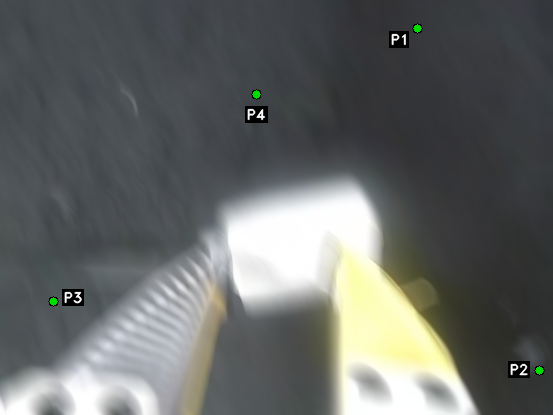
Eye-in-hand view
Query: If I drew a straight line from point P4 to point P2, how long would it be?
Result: My estimate is 15.2 centimeters.
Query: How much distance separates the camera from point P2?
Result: It's roughly 14.9 centimeters from the lens.
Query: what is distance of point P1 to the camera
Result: Its depth is about 15.5 centimeters.
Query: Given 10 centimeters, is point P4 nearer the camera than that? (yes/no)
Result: No
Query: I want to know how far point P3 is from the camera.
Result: Maybe 15.0 centimeters.
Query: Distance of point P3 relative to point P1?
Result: Close to 17.5 centimeters.
